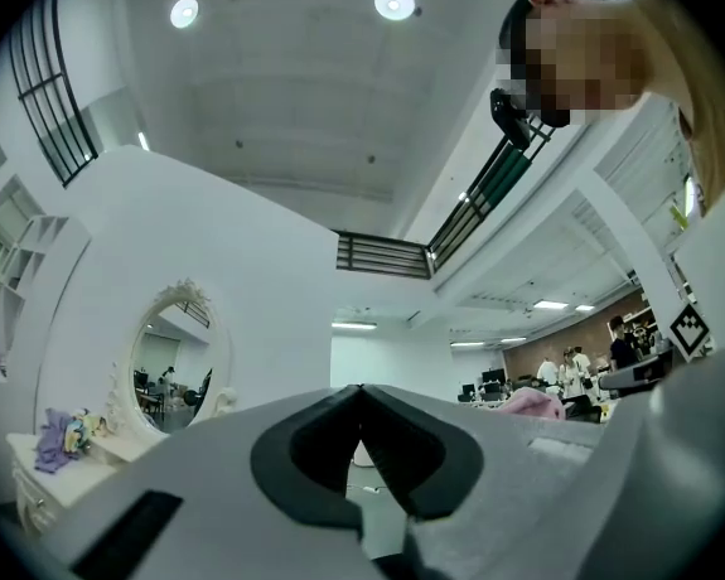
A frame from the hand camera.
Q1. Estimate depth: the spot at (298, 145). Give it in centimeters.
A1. 393 centimeters.

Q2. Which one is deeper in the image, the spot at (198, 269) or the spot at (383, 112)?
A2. The spot at (383, 112).

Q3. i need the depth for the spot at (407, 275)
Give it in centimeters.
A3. 320 centimeters.

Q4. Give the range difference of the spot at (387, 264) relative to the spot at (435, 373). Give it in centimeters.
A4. -53 centimeters.

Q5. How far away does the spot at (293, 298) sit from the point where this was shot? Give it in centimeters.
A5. 88 centimeters.

